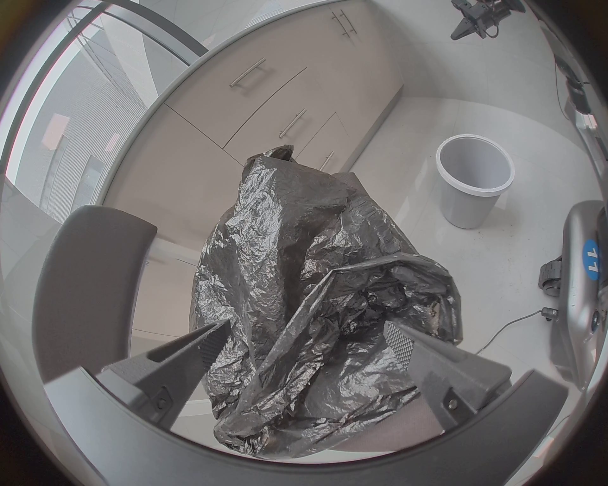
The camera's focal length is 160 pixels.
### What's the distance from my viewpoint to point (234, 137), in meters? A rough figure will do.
0.42

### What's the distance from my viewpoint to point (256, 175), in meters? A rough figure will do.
0.18

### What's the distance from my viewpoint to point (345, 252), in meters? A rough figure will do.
0.14

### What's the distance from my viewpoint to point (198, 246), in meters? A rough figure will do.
0.49

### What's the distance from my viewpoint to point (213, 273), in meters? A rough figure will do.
0.20

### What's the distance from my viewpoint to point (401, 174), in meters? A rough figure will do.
0.67

